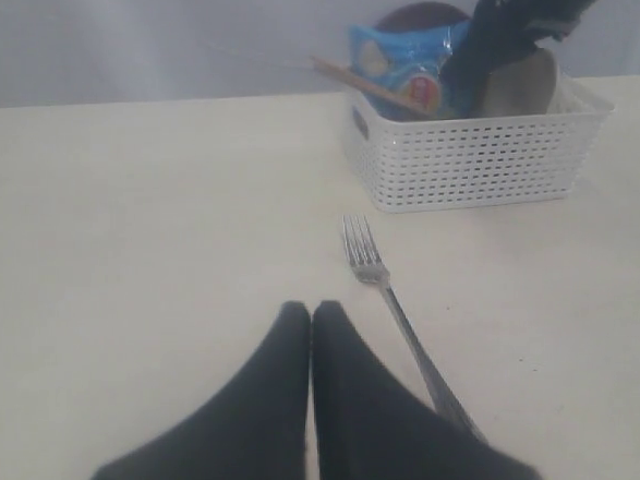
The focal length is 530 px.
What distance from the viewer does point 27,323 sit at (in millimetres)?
350

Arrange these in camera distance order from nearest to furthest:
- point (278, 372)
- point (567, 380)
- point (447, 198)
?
point (278, 372) → point (567, 380) → point (447, 198)

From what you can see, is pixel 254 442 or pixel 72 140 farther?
pixel 72 140

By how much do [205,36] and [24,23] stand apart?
213 millimetres

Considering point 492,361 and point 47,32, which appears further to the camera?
point 47,32

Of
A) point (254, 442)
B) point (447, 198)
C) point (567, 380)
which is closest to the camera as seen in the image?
point (254, 442)

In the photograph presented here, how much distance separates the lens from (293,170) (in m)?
0.521

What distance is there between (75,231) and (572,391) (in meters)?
0.370

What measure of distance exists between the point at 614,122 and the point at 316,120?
0.364m

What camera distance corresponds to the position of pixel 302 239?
1.421 feet

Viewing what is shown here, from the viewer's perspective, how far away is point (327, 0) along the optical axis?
695 millimetres

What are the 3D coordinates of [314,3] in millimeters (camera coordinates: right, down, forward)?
(-7, -311, 693)

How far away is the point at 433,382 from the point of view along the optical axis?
327 millimetres

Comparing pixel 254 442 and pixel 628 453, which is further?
pixel 628 453

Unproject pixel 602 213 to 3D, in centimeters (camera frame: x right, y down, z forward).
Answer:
(25.5, -2.5, 49.0)

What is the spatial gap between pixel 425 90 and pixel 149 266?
10.47 inches

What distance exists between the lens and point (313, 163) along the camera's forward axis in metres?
0.535

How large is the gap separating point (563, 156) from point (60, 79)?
600 mm

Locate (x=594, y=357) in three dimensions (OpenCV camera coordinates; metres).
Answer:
(0.175, 0.074, 0.352)

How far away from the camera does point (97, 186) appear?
1.578ft

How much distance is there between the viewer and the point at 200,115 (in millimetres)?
613

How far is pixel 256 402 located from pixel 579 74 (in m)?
0.845

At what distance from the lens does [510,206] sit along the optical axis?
490mm
